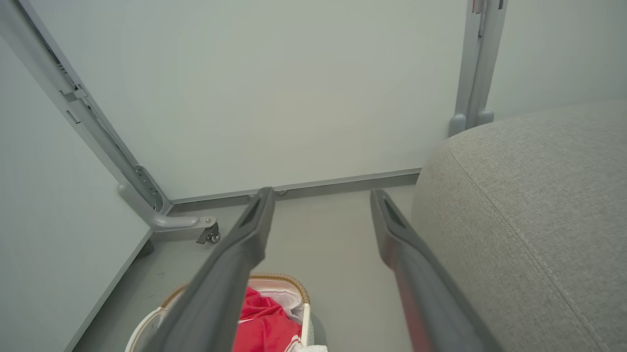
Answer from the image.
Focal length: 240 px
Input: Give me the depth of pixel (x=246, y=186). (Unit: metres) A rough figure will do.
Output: It's roughly 0.80 metres from the lens.
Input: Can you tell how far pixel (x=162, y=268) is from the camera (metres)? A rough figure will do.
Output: Its depth is about 0.72 metres.
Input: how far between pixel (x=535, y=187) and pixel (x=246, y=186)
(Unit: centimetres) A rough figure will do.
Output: Around 72 centimetres, point to point.
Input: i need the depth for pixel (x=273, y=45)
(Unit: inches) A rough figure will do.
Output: 22 inches from the camera.
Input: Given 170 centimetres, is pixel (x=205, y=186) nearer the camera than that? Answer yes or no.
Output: Yes.
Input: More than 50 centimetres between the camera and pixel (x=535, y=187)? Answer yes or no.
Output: No.
